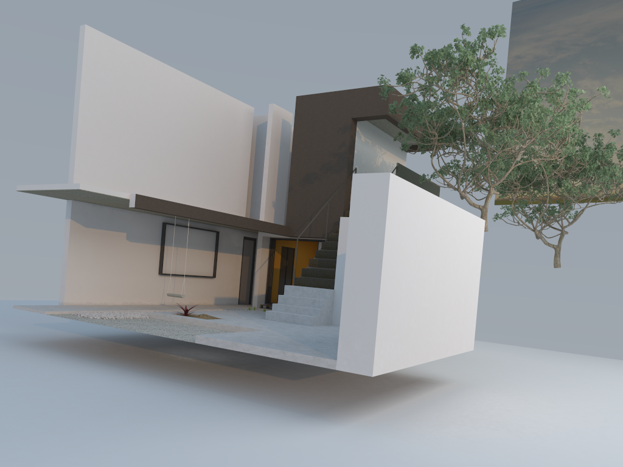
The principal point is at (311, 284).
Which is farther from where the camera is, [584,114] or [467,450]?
[584,114]

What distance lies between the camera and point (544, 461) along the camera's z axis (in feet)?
18.5

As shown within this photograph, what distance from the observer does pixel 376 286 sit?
620cm

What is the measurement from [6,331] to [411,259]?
30.1ft

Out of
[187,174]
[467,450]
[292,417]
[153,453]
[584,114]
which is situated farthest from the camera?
[584,114]

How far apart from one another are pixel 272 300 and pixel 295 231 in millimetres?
2561

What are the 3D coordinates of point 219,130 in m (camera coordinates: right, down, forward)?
(-2.49, -4.19, 14.62)

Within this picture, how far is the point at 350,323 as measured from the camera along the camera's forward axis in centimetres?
637

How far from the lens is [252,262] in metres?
16.3

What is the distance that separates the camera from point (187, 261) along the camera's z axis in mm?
13955

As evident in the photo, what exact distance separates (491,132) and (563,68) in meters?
14.4

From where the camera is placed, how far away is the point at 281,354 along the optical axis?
22.6 ft

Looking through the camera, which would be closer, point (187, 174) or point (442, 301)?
point (442, 301)

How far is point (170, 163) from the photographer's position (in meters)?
13.2

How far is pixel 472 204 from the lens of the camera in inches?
458

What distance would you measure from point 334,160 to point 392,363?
8.19 metres

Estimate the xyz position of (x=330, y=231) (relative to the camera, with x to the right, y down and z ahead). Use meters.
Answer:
(0.47, -1.33, 13.71)

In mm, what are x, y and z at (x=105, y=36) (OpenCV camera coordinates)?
(-4389, -5289, 11447)

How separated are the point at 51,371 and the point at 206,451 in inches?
159

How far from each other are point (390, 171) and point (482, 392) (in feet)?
27.4

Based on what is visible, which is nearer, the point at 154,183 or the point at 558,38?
the point at 154,183

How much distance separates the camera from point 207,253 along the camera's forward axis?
14.6 m

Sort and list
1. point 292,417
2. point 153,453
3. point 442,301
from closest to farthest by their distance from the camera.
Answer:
1. point 153,453
2. point 292,417
3. point 442,301
